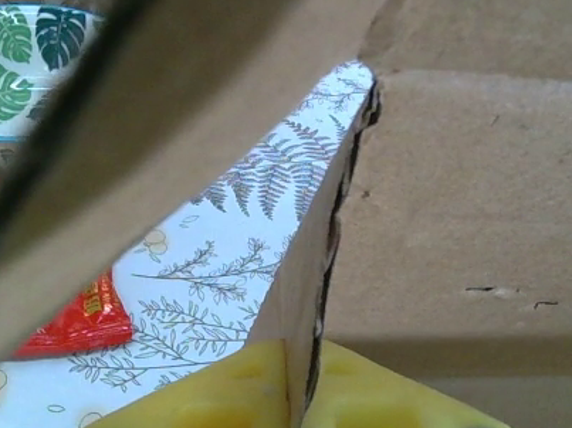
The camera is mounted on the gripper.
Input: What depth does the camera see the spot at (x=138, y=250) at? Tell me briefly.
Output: The spot at (x=138, y=250) sits 270 millimeters from the camera.
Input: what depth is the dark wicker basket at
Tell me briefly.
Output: I don't see the dark wicker basket anywhere in the frame.
